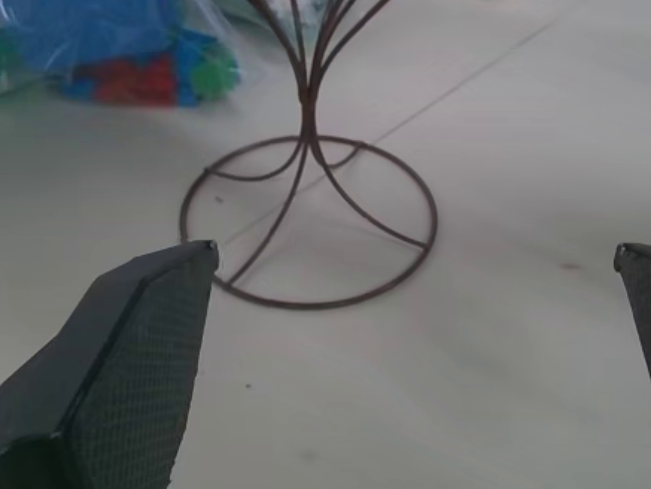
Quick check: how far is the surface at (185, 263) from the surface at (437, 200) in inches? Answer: Around 11.7 inches, point to point.
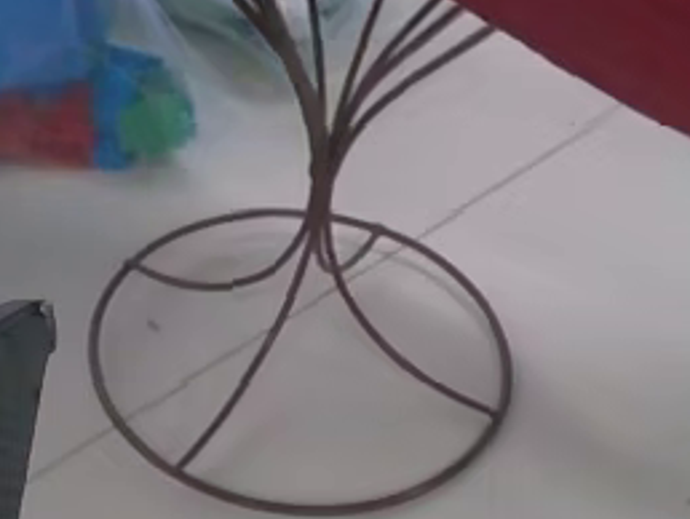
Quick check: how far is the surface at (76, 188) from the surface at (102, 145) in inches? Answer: Around 0.9 inches, point to point.
